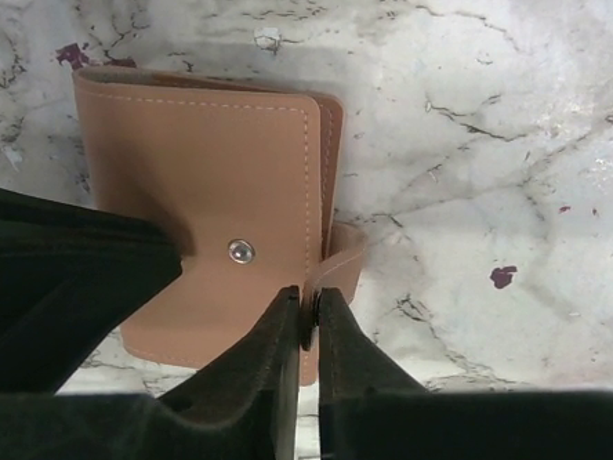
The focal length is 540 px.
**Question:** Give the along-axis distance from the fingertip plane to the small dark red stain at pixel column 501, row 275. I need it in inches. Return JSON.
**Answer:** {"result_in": 0.9}

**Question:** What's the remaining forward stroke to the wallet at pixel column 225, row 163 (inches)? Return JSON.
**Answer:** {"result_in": 1.2}

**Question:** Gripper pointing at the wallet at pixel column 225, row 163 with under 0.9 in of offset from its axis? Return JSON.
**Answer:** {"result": false}

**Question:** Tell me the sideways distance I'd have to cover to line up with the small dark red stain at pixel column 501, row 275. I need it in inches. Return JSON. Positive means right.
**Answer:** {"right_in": 2.4}

